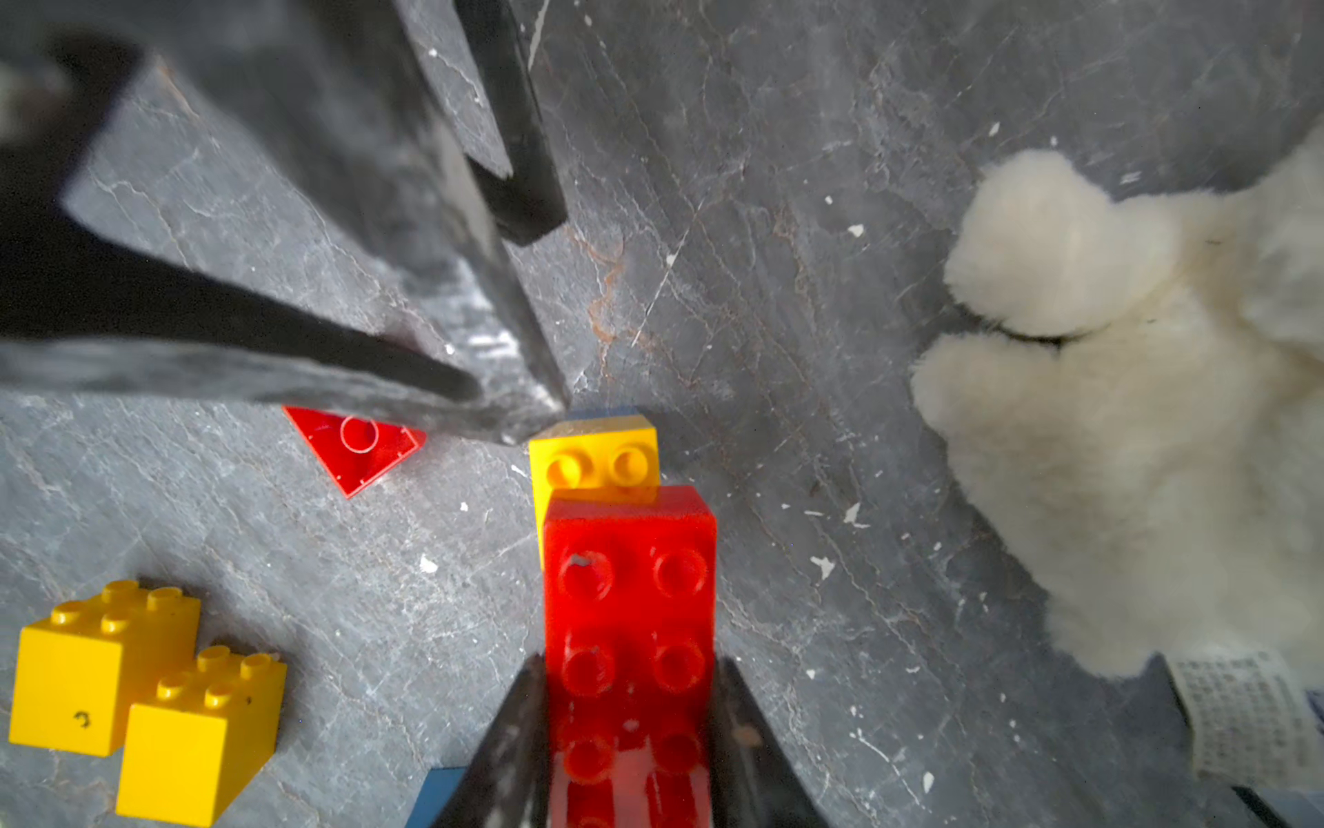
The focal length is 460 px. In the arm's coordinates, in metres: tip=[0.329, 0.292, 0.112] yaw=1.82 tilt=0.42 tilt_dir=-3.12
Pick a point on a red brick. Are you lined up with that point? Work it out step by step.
Red brick: pixel (629, 574)
Going straight down, the gripper lands at: (640, 679)
Offset right in the picture ≈ -0.004 m
Offset up in the picture ≈ 0.026 m
Picture right, in the arm's axes = (cos(yaw), sin(yaw)) = (cos(1.82), sin(1.82)) = (-0.247, 0.969)
Picture up, in the arm's axes = (-sin(yaw), cos(yaw)) = (-0.969, -0.247)
Move = offset right × picture right + offset up × picture up = -0.004 × (-0.247, 0.969) + 0.026 × (-0.969, -0.247) = (-0.024, -0.010) m
Goal = tip + move = (0.329, 0.292) + (-0.024, -0.010) = (0.305, 0.282) m
Length of the move = √((-0.024)² + (-0.010)²) = 0.026 m
Lined up (within 0.02 m)? 0.026 ≥ 0.02, so no
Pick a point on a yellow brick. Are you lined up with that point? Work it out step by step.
Yellow brick: pixel (595, 459)
Going straight down, the gripper lands at: (640, 679)
Offset right in the picture ≈ -0.009 m
Offset up in the picture ≈ 0.041 m
Picture right, in the arm's axes = (cos(yaw), sin(yaw)) = (cos(1.82), sin(1.82)) = (-0.247, 0.969)
Picture up, in the arm's axes = (-sin(yaw), cos(yaw)) = (-0.969, -0.247)
Move = offset right × picture right + offset up × picture up = -0.009 × (-0.247, 0.969) + 0.041 × (-0.969, -0.247) = (-0.038, -0.019) m
Goal = tip + move = (0.329, 0.292) + (-0.038, -0.019) = (0.291, 0.273) m
Length of the move = √((-0.038)² + (-0.019)²) = 0.042 m
Lined up (within 0.02 m)? 0.042 ≥ 0.02, so no
